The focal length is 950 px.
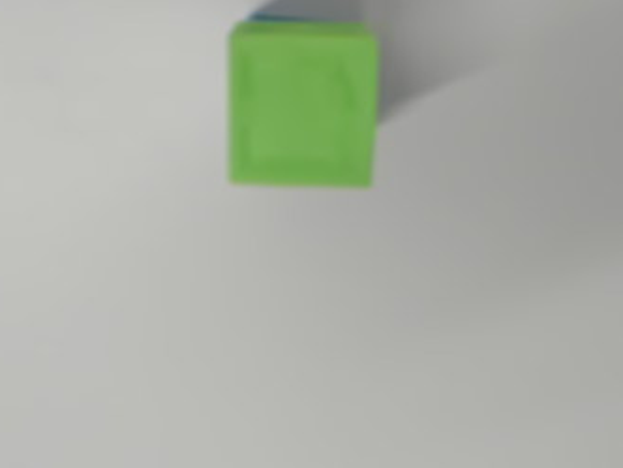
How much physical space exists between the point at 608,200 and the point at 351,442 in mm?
180

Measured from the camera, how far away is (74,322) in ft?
1.57

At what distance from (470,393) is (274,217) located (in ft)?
0.45

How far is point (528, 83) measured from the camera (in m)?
0.44

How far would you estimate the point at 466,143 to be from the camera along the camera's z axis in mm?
450

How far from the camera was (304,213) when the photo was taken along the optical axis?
460 mm

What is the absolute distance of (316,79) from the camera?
1.117 feet

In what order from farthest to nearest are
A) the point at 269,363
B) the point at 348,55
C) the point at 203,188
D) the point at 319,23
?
1. the point at 269,363
2. the point at 203,188
3. the point at 319,23
4. the point at 348,55

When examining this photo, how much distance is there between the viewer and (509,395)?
1.622ft

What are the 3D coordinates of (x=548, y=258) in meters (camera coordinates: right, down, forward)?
(0.116, 0.012, 0.469)

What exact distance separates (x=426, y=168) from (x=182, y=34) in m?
0.13

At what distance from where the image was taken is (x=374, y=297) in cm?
47.5

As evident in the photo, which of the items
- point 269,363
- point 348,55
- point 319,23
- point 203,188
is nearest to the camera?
point 348,55

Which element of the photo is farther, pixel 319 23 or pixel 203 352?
pixel 203 352

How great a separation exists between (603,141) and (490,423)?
157mm

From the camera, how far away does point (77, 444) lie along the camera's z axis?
502 millimetres

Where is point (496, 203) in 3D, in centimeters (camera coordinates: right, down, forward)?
(8.9, -1.5, 46.0)

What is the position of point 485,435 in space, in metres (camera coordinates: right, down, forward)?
(0.091, 0.105, 0.502)

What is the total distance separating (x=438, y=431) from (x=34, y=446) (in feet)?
0.70

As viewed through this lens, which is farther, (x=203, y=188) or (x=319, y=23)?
(x=203, y=188)

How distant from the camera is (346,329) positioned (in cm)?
48.1

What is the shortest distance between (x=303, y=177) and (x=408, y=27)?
0.12m

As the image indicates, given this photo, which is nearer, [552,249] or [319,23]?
[319,23]
